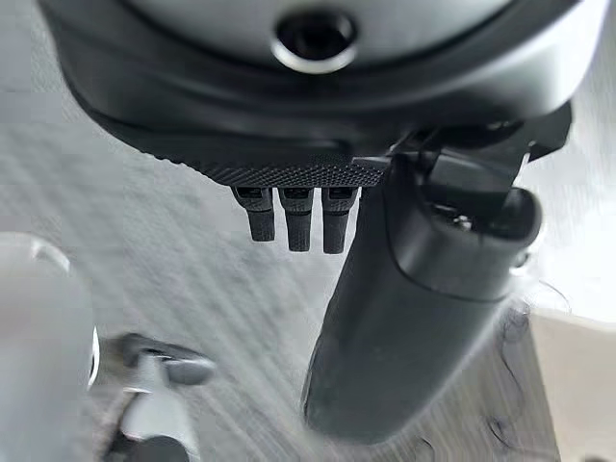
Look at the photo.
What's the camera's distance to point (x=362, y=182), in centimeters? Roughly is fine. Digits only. 8
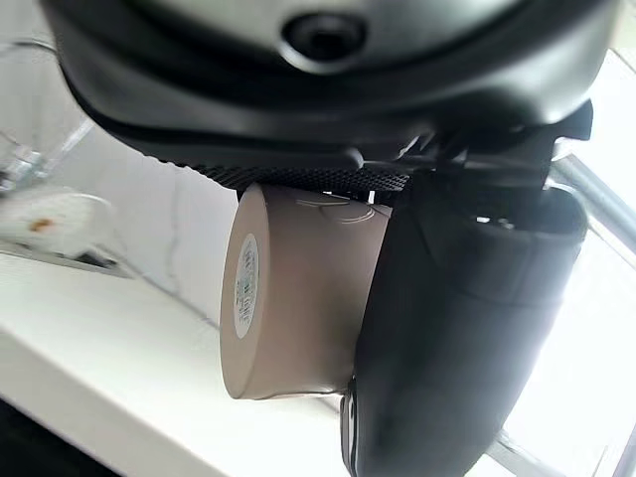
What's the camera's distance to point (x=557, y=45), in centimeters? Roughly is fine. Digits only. 4
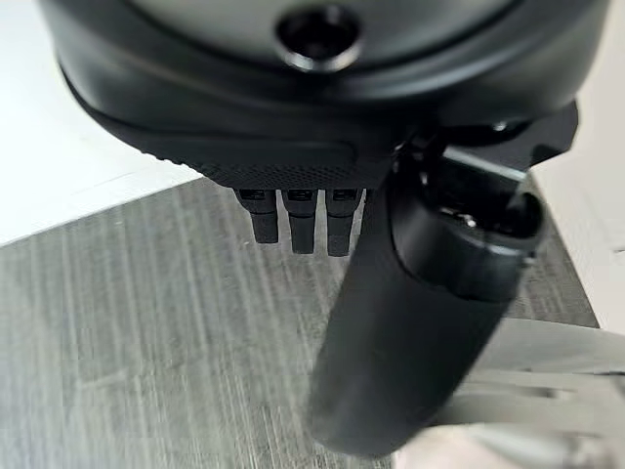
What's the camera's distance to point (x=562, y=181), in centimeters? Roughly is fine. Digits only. 49
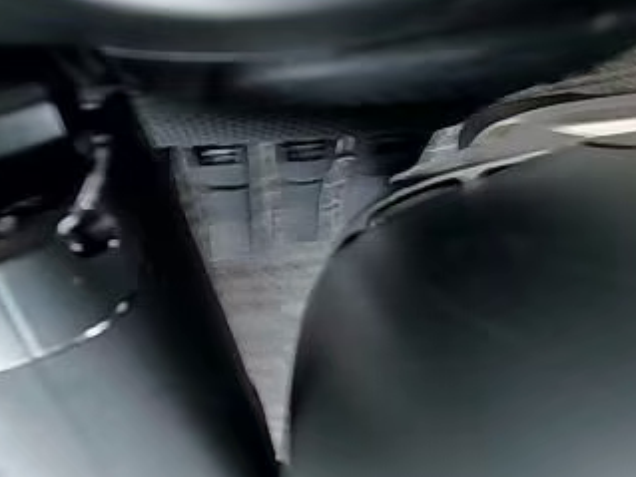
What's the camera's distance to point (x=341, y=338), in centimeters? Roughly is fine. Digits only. 8
